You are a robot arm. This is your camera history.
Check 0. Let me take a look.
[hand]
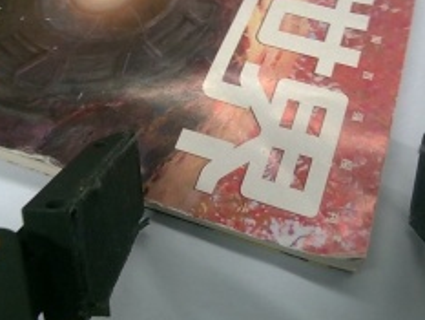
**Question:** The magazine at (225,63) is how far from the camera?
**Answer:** In camera coordinates, the magazine at (225,63) has a depth of 120 mm.

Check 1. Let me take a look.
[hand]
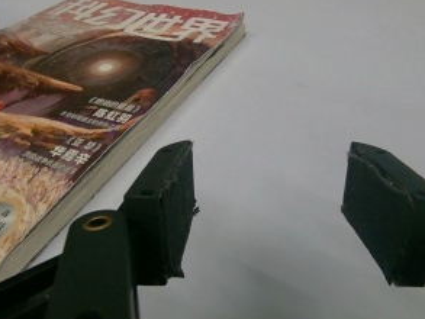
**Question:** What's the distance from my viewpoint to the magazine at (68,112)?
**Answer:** Along the camera's viewing axis, the magazine at (68,112) is 196 mm out.

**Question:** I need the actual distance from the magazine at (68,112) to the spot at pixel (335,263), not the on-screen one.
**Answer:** The magazine at (68,112) and the spot at pixel (335,263) sit about 169 mm from each other.

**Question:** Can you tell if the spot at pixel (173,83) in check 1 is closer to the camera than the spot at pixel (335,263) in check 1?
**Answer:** nope

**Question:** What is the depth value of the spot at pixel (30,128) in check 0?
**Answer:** From the lens, the spot at pixel (30,128) in check 0 is about 116 mm away.

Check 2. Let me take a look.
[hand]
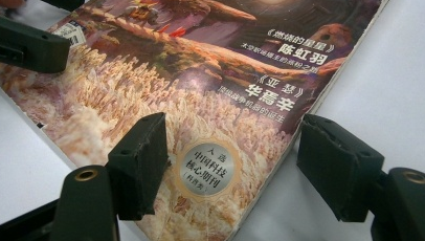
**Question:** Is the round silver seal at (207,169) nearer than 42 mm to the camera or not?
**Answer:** nope

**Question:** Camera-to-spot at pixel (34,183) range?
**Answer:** The distance from the camera to the spot at pixel (34,183) comes out to 115 mm.

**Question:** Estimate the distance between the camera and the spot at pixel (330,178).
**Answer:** The depth of the spot at pixel (330,178) is 72 mm.

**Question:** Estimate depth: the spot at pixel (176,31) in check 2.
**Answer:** The range from the camera to the spot at pixel (176,31) in check 2 is 147 mm.

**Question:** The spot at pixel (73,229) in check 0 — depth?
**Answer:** Seen from the camera, the spot at pixel (73,229) in check 0 lies at a depth of 63 mm.

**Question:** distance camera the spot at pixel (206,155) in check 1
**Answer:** The spot at pixel (206,155) in check 1 lies at roughly 179 mm from the camera.

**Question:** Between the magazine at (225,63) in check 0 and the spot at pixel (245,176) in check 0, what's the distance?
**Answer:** The segment joining the magazine at (225,63) in check 0 and the spot at pixel (245,176) in check 0 has a length of 37 mm.

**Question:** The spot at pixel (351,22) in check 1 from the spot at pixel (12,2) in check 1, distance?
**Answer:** The vector from the spot at pixel (351,22) in check 1 to the spot at pixel (12,2) in check 1 has a length of 337 mm.

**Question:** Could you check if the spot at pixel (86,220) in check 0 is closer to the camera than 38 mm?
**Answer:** nope

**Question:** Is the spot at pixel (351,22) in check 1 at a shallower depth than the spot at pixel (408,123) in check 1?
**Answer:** nope

